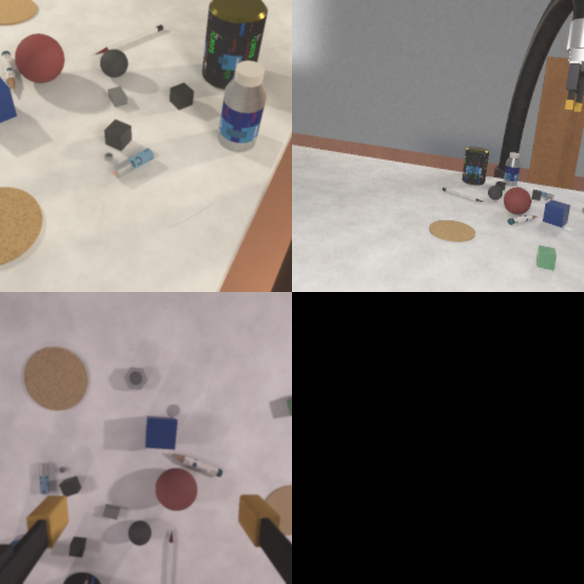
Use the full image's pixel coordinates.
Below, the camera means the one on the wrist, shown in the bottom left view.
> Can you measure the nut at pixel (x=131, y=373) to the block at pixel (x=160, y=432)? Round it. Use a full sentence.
As the crow flies, the nut at pixel (x=131, y=373) to the block at pixel (x=160, y=432) is 10 centimetres.
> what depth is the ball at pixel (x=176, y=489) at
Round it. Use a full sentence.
The estimated depth of the ball at pixel (x=176, y=489) from the camera is 33 centimetres.
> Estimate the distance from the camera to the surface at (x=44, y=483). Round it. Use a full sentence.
The camera is separated from the surface at (x=44, y=483) by 38 centimetres.
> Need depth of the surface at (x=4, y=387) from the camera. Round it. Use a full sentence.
The depth of the surface at (x=4, y=387) is 37 centimetres.
